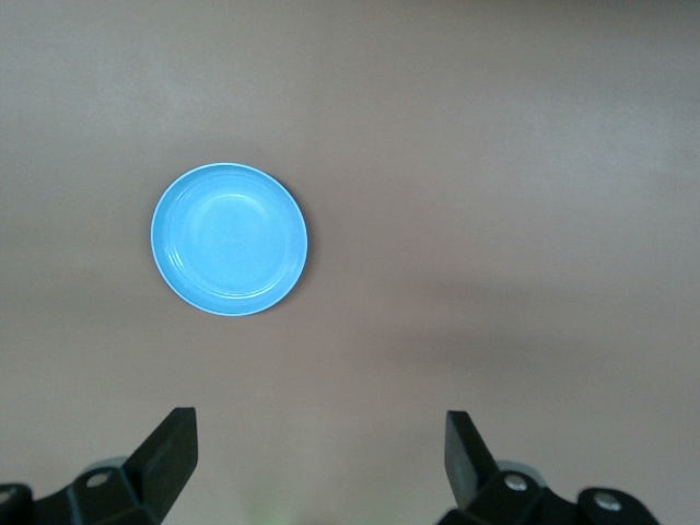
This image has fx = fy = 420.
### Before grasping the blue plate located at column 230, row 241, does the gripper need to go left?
yes

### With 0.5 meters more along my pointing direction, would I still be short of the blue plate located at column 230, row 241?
no

